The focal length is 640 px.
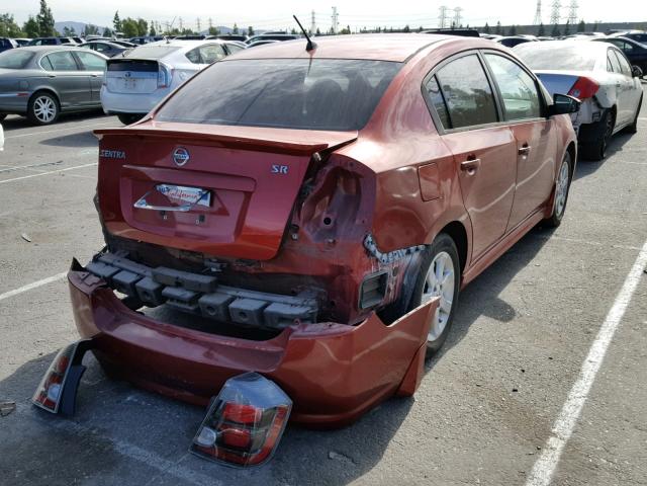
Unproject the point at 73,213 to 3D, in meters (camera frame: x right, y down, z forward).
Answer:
(-2.65, -0.32, 6.84)

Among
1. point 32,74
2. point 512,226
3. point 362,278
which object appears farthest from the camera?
point 32,74

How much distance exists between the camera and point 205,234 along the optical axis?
297cm

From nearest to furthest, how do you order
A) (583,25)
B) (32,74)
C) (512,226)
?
(512,226)
(32,74)
(583,25)

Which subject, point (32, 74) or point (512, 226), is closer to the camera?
point (512, 226)

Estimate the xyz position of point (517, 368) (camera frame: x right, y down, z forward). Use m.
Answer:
(1.09, 0.70, 3.63)

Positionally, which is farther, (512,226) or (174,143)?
(512,226)

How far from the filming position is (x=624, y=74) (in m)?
10.1

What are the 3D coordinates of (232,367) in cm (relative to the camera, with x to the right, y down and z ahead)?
(-40, 54, 281)

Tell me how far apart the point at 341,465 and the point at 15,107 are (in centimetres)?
1260

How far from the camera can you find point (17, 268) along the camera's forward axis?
526 centimetres

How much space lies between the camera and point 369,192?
283 cm

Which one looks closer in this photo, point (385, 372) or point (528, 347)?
point (385, 372)

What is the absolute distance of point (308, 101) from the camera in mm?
3449

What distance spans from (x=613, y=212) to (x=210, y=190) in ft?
16.9

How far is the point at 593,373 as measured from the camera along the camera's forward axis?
140 inches

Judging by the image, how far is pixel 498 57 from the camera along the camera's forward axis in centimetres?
464

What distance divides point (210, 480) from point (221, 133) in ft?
5.16

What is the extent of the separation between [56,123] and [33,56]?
1422 millimetres

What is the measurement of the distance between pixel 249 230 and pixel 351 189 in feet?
1.60

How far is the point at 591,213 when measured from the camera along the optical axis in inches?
262

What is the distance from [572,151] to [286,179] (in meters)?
4.20

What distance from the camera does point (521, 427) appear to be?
121 inches
